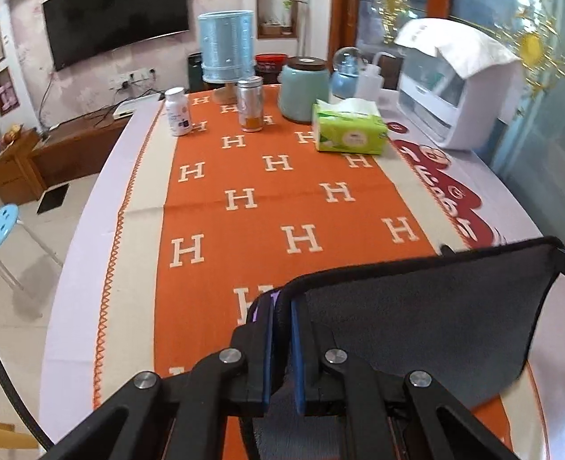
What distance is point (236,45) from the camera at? 21.0 in.
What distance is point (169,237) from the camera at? 13.9 in.
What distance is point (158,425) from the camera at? 2.1 in.
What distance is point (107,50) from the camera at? 51.9 in.
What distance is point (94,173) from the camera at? 65.9 in.
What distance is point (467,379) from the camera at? 7.0 in.
